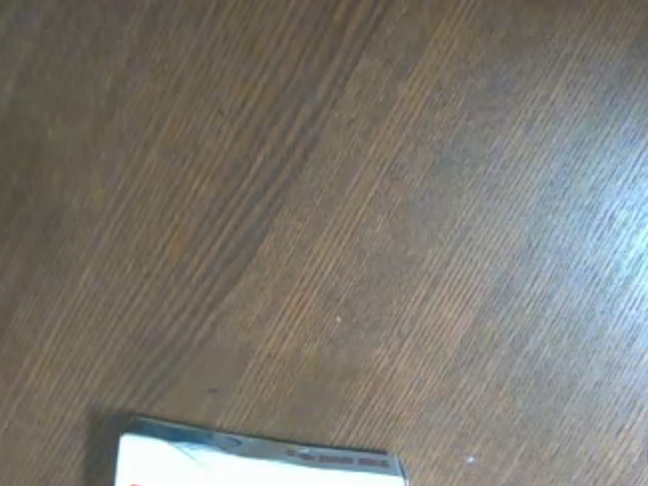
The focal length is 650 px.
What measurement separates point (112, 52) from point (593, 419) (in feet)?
0.89

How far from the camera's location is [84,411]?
30.1 cm

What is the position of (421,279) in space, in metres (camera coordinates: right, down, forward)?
(0.043, 0.016, 0.294)

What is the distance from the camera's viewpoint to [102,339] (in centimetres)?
29.6

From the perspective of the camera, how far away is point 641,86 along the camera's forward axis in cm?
28.3

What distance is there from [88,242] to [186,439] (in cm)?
9.8

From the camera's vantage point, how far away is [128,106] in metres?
0.28

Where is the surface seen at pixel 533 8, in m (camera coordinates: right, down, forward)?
(0.091, -0.102, 0.278)

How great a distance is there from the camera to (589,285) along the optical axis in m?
0.29

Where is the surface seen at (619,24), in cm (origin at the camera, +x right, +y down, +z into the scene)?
(12.8, -9.5, 28.0)

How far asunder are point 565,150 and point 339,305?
121mm

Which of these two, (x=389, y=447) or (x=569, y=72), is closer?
(x=569, y=72)

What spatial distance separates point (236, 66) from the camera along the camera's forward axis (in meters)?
0.28

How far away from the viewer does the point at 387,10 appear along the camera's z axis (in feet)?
0.91

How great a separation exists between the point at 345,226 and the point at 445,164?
0.170 feet

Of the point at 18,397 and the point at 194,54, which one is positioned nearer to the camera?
the point at 194,54

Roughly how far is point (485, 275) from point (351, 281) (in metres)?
0.06

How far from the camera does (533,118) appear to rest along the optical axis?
285 millimetres

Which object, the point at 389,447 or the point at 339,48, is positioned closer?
the point at 339,48

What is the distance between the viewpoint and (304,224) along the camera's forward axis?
0.29m
